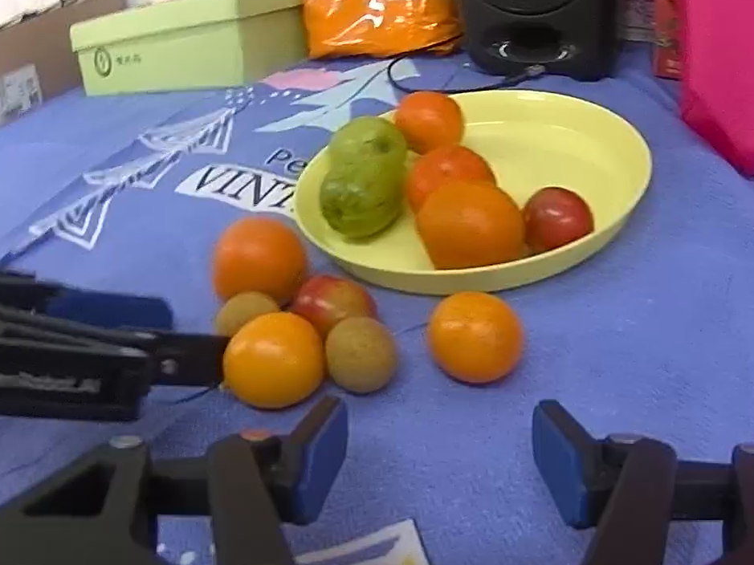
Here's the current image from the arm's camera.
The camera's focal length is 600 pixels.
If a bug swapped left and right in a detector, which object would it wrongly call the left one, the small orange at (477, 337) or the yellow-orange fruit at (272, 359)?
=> The small orange.
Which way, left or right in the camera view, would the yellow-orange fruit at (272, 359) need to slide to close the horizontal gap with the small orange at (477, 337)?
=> Right.
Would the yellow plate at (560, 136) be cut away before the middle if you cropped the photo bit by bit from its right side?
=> Yes.
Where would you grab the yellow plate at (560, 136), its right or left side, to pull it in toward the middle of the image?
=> Left.
